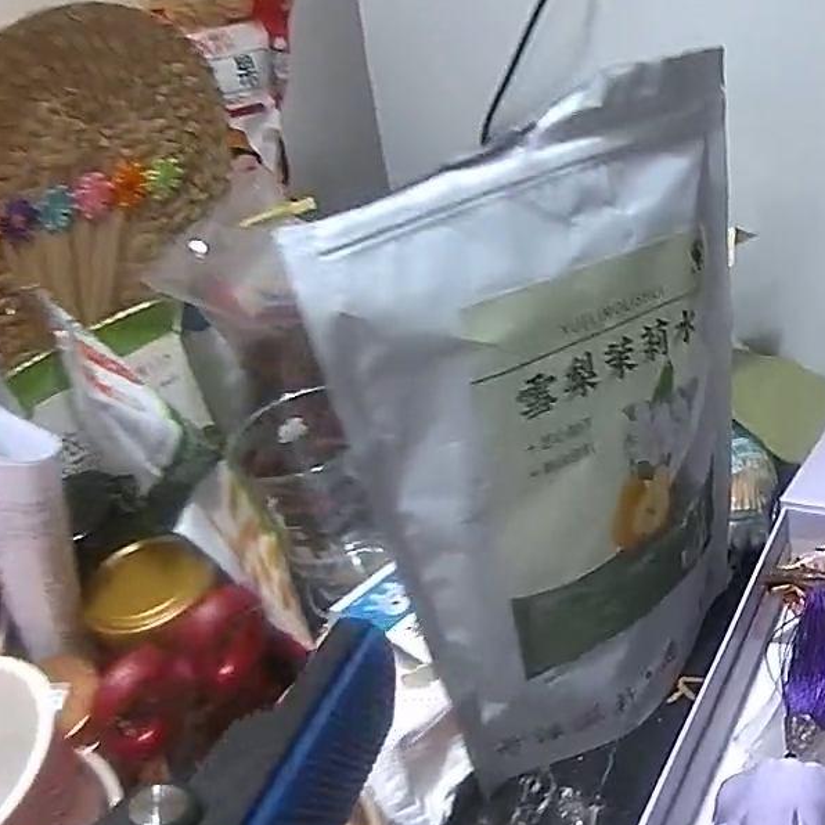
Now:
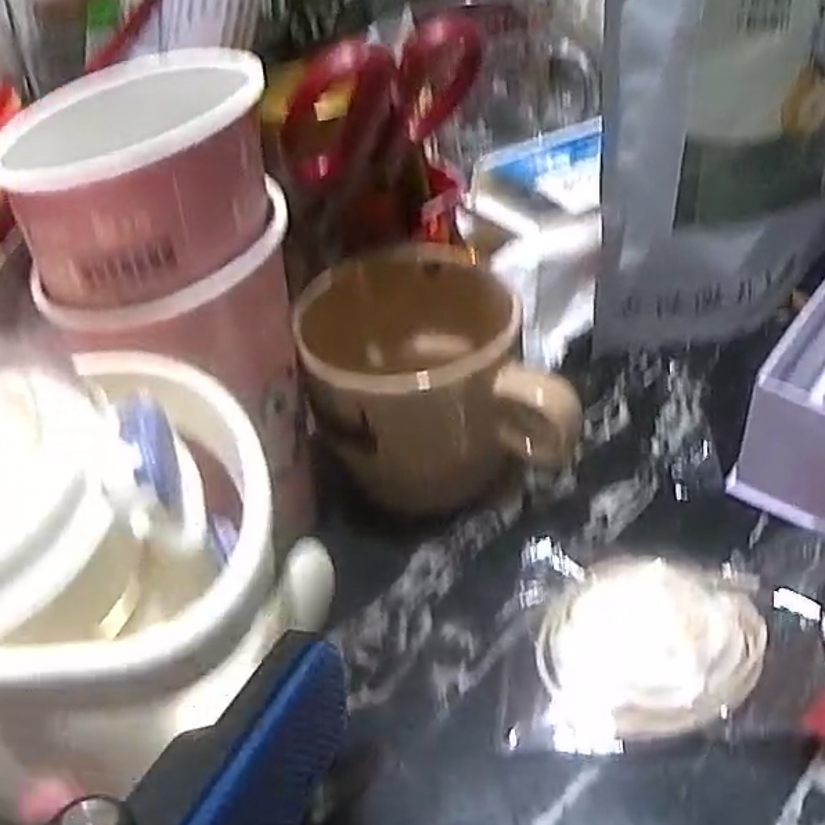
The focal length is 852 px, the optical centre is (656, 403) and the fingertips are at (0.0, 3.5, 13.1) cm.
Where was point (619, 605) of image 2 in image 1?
out of view
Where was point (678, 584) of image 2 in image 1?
out of view
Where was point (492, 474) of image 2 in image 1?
out of view
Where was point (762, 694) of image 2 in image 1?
out of view
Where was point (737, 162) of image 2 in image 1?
[576, 598]
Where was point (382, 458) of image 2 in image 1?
out of view
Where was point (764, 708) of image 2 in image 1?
out of view
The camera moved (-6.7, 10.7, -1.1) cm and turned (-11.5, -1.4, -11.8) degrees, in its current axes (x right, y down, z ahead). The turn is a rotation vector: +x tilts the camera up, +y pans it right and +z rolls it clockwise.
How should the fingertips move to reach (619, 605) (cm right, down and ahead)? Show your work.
Match in image 1: out of view, so can't triangulate
Depth ≈ 28.0 cm
Right of the camera ≈ -1.2 cm
Down from the camera ≈ 6.8 cm
Offset = (right, down, depth) − fingertips = (-1.2, 6.8, 28.0) − (0.0, 3.5, 13.1) = (-1.2, 3.3, 14.9) cm
Would closing now pinch that exact spot? no
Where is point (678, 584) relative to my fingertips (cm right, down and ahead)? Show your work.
Match in image 1: out of view, so can't triangulate
Depth ≈ 28.7 cm
Right of the camera = (x − centre x) × depth / focal length = (678 − 656) × 28.7 / 852 = 0.7 cm
Down from the camera = (y − centre y) × depth / focal length = (584 − 403) × 28.7 / 852 = 6.1 cm
Offset = (right, down, depth) − fingertips = (0.7, 6.1, 28.7) − (0.0, 3.5, 13.1) = (0.7, 2.6, 15.6) cm
Would closing now pinch that exact spot? no
